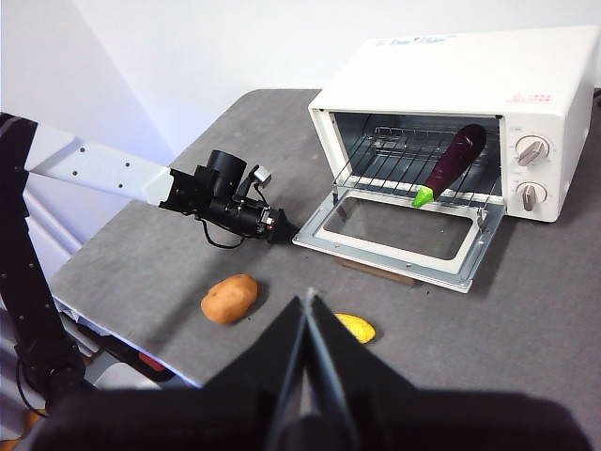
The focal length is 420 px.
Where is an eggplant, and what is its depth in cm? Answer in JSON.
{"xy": [453, 162], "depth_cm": 60.6}
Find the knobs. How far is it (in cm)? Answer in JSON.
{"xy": [531, 150], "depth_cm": 51.0}
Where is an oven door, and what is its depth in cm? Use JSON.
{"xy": [399, 235], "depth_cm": 69.7}
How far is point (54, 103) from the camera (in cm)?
143.6
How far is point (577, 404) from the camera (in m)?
0.452
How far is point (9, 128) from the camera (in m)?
0.491
